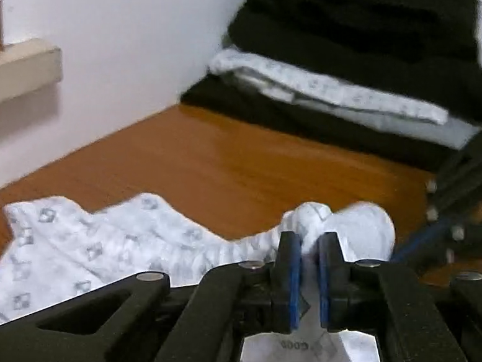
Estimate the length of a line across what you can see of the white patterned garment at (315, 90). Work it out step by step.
Real size ≈ 25.4 cm
Edges: (211, 61), (420, 120)
Size in pixels = √((420 - 211)² + (120 - 61)²) = 217 px
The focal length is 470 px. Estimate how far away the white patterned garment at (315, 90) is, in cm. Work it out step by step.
Distance from the camera = focal length · real size / size in pixels = 470 · 25.4 / 217 = 55.0 cm
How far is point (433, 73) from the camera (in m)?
0.488
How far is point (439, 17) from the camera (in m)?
0.467
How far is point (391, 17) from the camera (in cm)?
48.3
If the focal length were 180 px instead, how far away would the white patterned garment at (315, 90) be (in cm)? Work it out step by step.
Distance from the camera = focal length · real size / size in pixels = 180 · 25.4 / 217 = 21.1 cm
